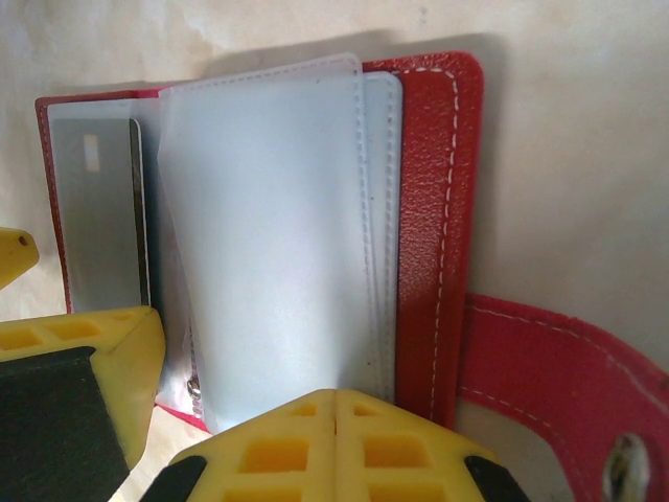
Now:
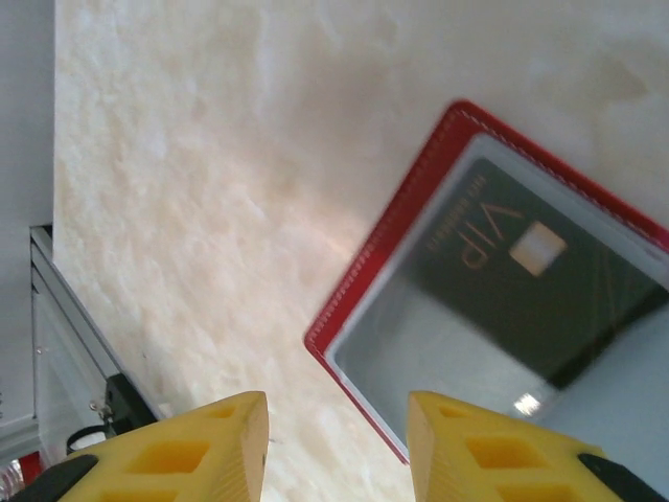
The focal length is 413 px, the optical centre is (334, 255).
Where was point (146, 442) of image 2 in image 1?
on the gripper
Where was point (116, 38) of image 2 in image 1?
out of view
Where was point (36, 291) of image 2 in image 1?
out of view
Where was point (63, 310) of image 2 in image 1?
out of view
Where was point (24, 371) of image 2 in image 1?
out of view
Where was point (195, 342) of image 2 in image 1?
out of view
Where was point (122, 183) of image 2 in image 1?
out of view
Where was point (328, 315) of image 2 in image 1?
out of view
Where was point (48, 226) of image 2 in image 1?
out of view
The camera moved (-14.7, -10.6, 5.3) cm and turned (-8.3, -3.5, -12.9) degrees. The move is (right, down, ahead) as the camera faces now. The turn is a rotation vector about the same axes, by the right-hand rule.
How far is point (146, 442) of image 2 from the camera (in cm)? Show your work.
Same point in image 1: it moves with the camera, so can't triangulate
Estimated depth ~ 6.9 cm
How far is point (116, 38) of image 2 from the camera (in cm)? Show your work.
Same point in image 1: out of view, so can't triangulate
Estimated depth ~ 24.4 cm
